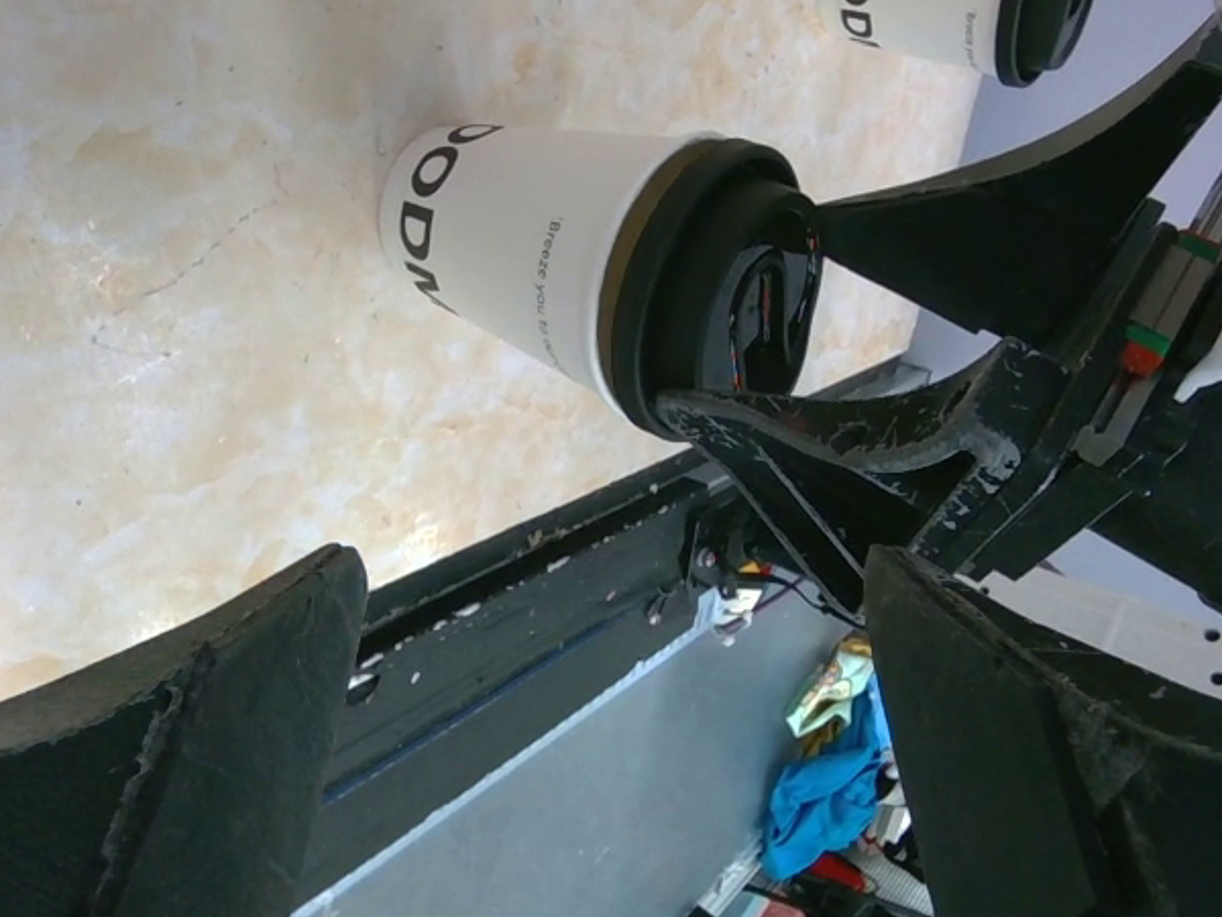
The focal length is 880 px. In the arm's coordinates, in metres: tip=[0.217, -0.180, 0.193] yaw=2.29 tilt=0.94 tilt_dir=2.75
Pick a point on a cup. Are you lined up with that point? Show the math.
Cup: pixel (988, 17)
Where the gripper would land if it went straight down: (119, 328)
Gap right in the picture ≈ 0.371 m
Gap up in the picture ≈ 0.071 m
Picture right, in the arm's axes = (cos(yaw), sin(yaw)) = (cos(2.29), sin(2.29)) = (-0.659, 0.752)
Picture up, in the arm's axes = (-sin(yaw), cos(yaw)) = (-0.752, -0.659)
Move = gap right × picture right + gap up × picture up = 0.371 × (-0.659, 0.752) + 0.071 × (-0.752, -0.659) = (-0.298, 0.232) m
New position = tip + move = (0.217, -0.180) + (-0.298, 0.232) = (-0.081, 0.052) m
Distance to move = √((-0.298)² + 0.232²) = 0.378 m
Lined up (within 0.02 m)? 0.378 ≥ 0.02, so no
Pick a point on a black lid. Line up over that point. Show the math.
Black lid: pixel (719, 282)
Where the gripper would land if it went straight down: (119, 328)
Gap right in the picture ≈ 0.096 m
Gap up in the picture ≈ 0.017 m
Picture right, in the arm's axes = (cos(yaw), sin(yaw)) = (cos(2.29), sin(2.29)) = (-0.659, 0.752)
Picture up, in the arm's axes = (-sin(yaw), cos(yaw)) = (-0.752, -0.659)
Move = gap right × picture right + gap up × picture up = 0.096 × (-0.659, 0.752) + 0.017 × (-0.752, -0.659) = (-0.076, 0.061) m
New position = tip + move = (0.217, -0.180) + (-0.076, 0.061) = (0.141, -0.119) m
Distance to move = √((-0.076)² + 0.061²) = 0.097 m
Lined up already (within 0.02 m)? 0.097 ≥ 0.02, so no
